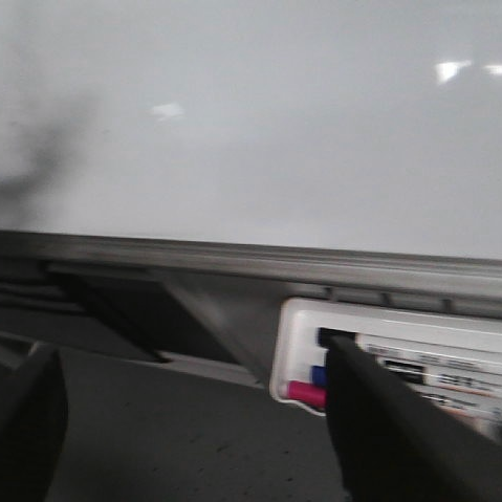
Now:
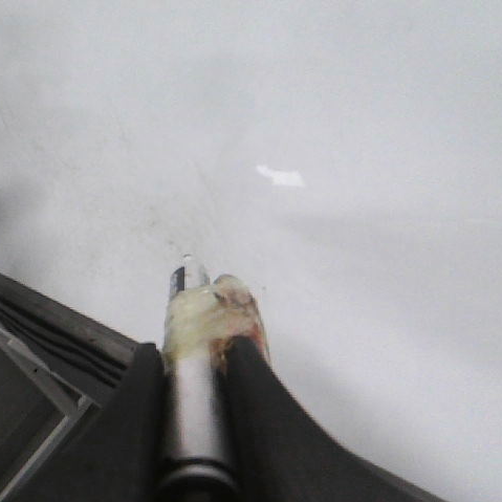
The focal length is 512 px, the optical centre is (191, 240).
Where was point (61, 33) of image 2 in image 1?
out of view
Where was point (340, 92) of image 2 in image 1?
out of view
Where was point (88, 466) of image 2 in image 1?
on the gripper
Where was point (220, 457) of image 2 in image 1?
moved
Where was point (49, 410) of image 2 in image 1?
[0, 372]
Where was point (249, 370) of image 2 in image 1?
on the gripper
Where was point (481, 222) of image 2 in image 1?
out of view
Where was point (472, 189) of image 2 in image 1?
out of view
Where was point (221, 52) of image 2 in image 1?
out of view
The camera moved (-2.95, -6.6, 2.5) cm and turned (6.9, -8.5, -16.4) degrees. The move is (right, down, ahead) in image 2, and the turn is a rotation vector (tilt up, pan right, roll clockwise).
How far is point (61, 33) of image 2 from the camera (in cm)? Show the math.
Same point in image 1: out of view, so can't triangulate
Depth by eye: about 40.9 cm
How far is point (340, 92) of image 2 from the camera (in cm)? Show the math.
Same point in image 1: out of view, so can't triangulate
Depth by eye: about 25.5 cm
